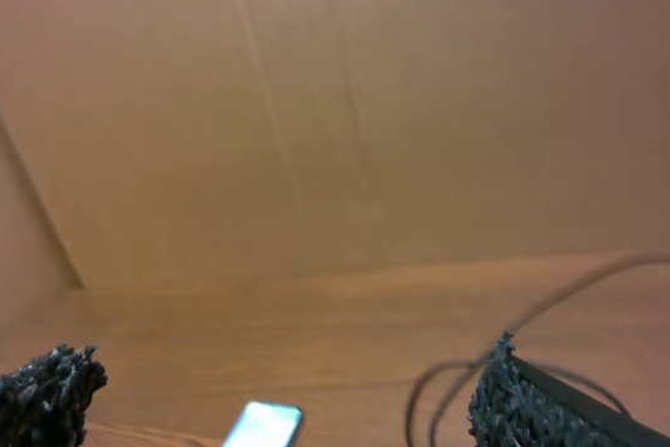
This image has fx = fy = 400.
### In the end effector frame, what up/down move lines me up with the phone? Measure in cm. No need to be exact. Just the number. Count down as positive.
+33

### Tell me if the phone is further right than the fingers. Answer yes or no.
No.

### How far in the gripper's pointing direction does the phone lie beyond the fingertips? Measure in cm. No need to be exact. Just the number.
25

